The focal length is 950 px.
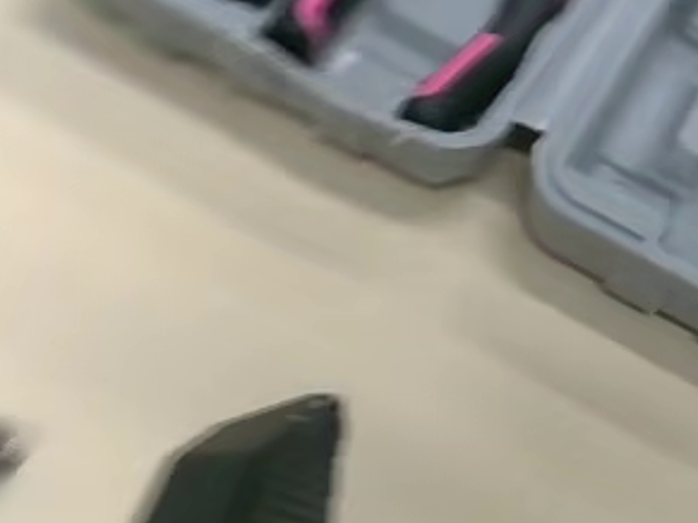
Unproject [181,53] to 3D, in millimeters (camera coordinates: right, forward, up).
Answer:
(-38, 234, 48)

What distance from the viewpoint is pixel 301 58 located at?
0.217 meters

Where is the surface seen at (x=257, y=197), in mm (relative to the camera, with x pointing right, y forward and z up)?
(-19, 217, 14)

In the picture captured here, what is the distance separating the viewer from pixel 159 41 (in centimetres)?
23.2

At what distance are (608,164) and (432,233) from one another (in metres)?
0.043

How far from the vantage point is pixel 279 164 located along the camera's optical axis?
0.221 m

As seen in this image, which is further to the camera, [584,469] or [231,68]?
[231,68]

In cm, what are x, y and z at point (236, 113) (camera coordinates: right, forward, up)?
(-2.5, 22.7, 3.3)

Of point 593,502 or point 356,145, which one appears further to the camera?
point 356,145

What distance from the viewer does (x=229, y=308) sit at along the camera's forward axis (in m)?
0.201

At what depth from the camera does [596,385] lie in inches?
7.60

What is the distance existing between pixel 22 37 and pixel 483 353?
13.3 cm

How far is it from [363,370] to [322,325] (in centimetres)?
1.3

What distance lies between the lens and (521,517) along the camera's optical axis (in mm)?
177

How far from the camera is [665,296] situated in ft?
0.630

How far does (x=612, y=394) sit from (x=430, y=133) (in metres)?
0.068

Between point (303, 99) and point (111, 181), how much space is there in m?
0.045

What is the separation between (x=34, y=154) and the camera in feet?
0.727

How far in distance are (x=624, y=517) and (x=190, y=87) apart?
13.8 centimetres

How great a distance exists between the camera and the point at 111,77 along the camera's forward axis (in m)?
0.234
